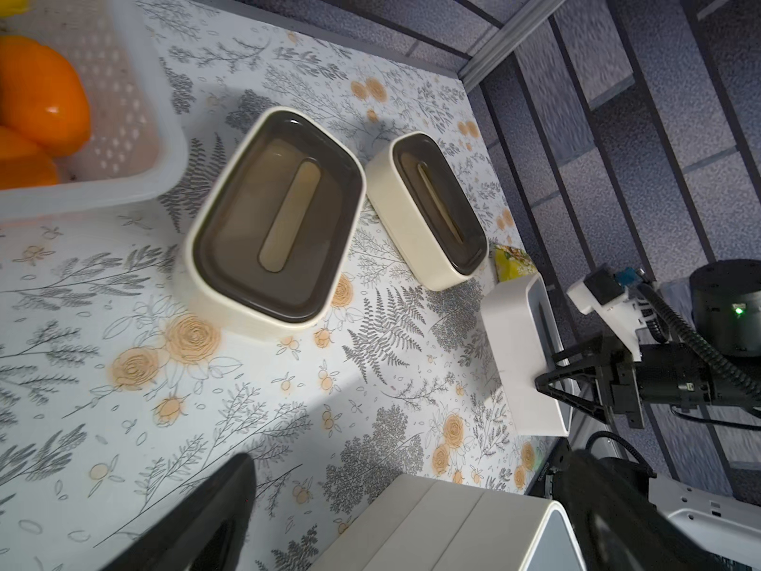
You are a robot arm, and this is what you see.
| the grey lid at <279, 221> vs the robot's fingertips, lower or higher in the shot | Higher |
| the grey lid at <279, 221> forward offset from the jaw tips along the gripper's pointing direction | 209 mm |
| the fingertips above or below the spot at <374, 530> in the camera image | Above |
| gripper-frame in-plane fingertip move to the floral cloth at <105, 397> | Left by 212 mm, then down by 80 mm |
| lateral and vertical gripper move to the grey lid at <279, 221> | Left by 110 mm, then up by 8 mm |
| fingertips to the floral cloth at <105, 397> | 250 mm |
